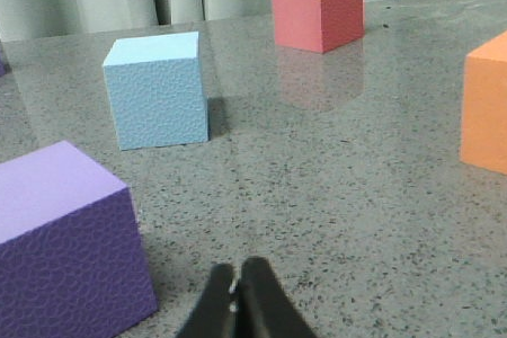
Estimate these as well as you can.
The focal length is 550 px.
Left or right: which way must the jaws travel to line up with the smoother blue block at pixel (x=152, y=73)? left
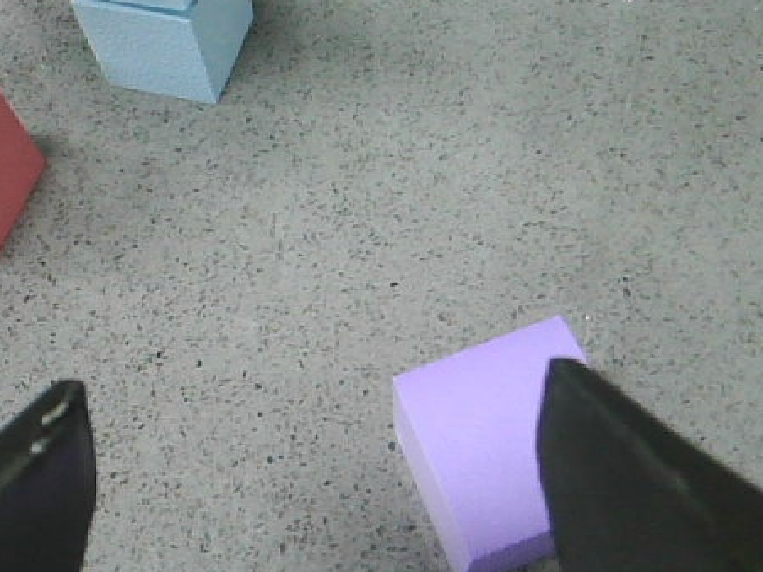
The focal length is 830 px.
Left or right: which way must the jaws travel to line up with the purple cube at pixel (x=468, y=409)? right
